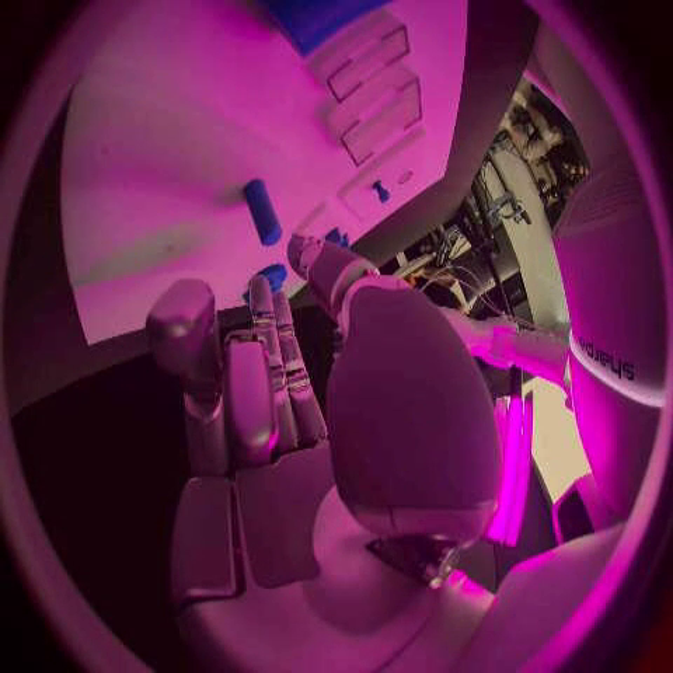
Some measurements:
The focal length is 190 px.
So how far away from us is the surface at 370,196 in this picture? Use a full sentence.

The distance from the camera to the surface at 370,196 is 22 cm.

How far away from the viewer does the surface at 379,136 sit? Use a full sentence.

The depth of the surface at 379,136 is 11 cm.

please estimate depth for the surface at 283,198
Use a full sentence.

The camera is separated from the surface at 283,198 by 15 cm.

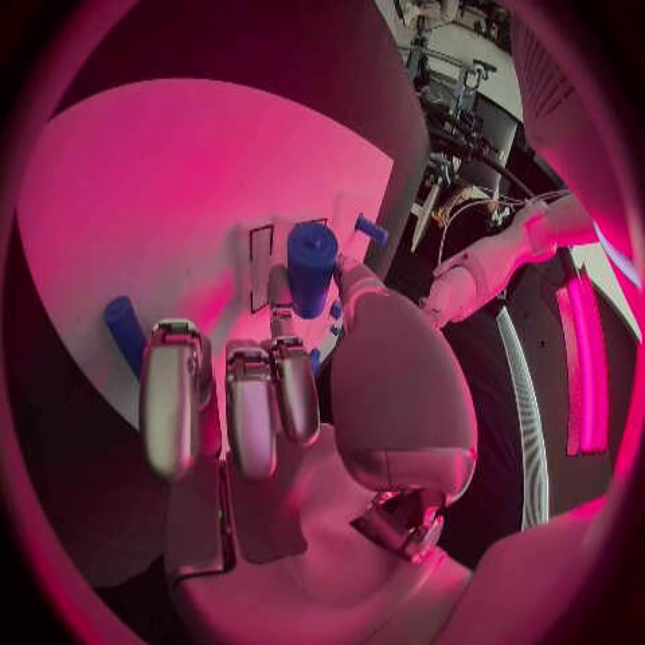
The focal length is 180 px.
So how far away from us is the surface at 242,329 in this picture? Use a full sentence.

The distance from the camera to the surface at 242,329 is 15 cm.

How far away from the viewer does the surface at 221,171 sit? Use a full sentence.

The depth of the surface at 221,171 is 7 cm.

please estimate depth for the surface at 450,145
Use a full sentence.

The camera is separated from the surface at 450,145 by 38 cm.

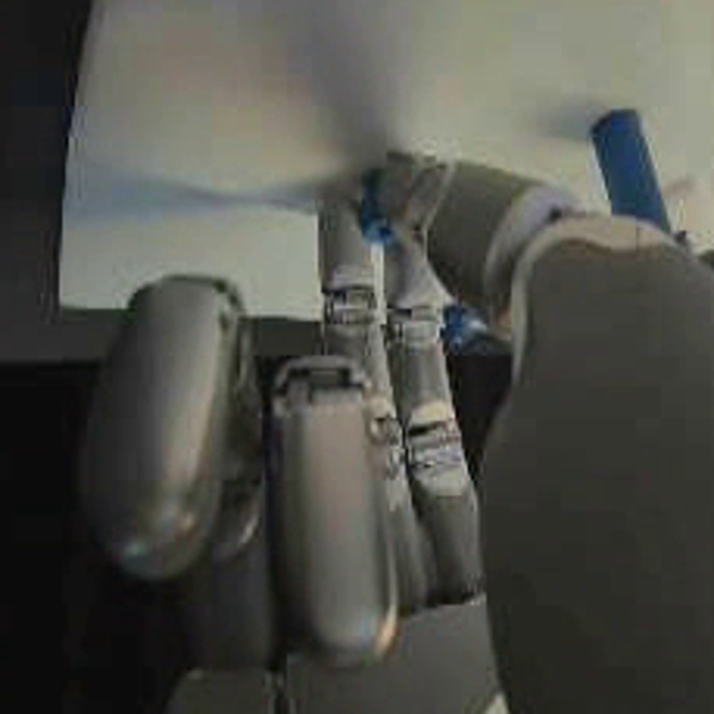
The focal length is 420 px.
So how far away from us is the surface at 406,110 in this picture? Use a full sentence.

The distance from the camera to the surface at 406,110 is 10 cm.

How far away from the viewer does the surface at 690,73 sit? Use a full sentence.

The depth of the surface at 690,73 is 9 cm.

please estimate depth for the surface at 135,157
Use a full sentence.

The camera is separated from the surface at 135,157 by 10 cm.

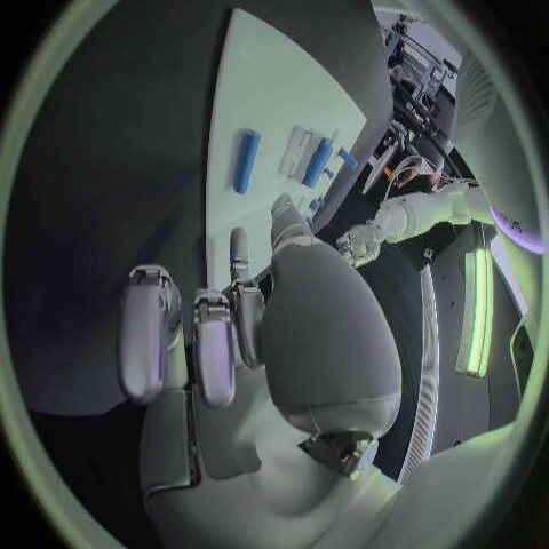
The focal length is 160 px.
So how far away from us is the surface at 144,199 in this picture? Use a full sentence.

The distance from the camera to the surface at 144,199 is 9 cm.

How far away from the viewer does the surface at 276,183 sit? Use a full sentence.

The depth of the surface at 276,183 is 20 cm.

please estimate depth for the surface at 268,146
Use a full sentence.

The camera is separated from the surface at 268,146 by 15 cm.

